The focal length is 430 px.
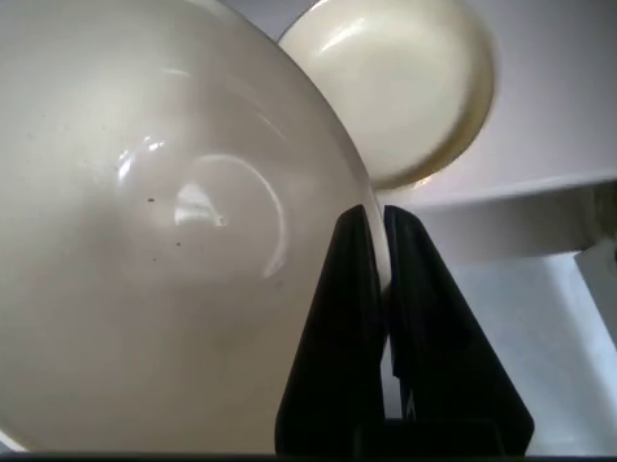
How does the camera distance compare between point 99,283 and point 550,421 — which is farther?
point 550,421

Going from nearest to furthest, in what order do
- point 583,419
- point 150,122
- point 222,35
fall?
point 222,35
point 150,122
point 583,419

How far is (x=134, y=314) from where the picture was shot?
0.19 m

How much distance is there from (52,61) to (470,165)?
20.4 centimetres

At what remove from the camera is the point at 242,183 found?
0.588 ft

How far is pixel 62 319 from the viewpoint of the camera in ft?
0.59

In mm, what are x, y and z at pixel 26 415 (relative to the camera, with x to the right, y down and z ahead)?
(-102, 67, 165)

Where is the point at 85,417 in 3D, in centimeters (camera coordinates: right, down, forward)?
(-8.4, 7.1, 17.0)

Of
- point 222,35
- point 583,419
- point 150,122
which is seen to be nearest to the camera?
point 222,35

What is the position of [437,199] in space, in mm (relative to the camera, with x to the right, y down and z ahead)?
(76, -19, 247)

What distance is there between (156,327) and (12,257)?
0.06m

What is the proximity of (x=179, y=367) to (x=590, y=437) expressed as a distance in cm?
59.5

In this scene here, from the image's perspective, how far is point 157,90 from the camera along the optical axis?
0.16 metres

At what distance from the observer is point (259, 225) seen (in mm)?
180

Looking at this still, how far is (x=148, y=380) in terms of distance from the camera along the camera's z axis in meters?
0.18

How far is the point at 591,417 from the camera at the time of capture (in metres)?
0.54

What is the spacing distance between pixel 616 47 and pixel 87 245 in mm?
293

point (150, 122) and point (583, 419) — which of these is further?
point (583, 419)

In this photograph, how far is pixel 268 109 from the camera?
0.15 m

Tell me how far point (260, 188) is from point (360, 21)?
0.18 metres

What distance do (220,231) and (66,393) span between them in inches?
3.32

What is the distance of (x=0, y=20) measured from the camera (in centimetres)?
13.6

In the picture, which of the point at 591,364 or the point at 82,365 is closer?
the point at 82,365
